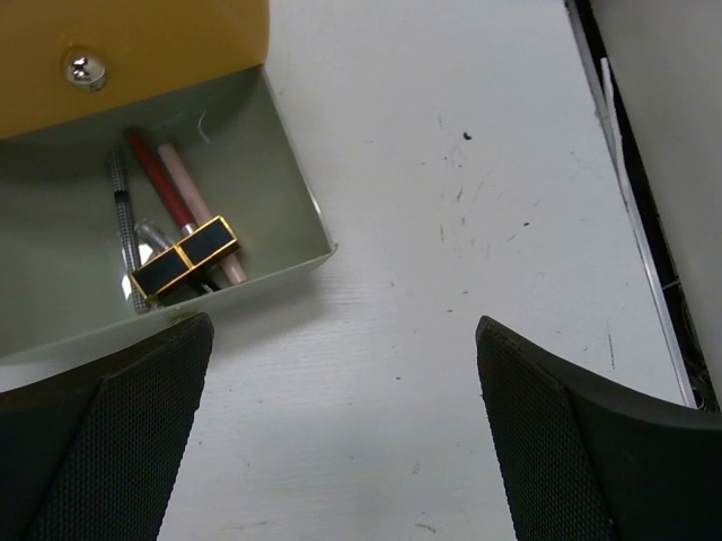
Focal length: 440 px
### Identify whether the pink gloss tube is left or right of the gripper in the image.
left

### What's the z-distance of the drawer located at (63,284) from the camera? Use cm. A rough figure will do. Just the number.
33

### I'm aiming for the drawer located at (63,284): left or right from here?
left

### Along the gripper's axis, how far is the pink gloss tube ahead of the jaws? Use cm. A rough figure will do. Just the number.
19

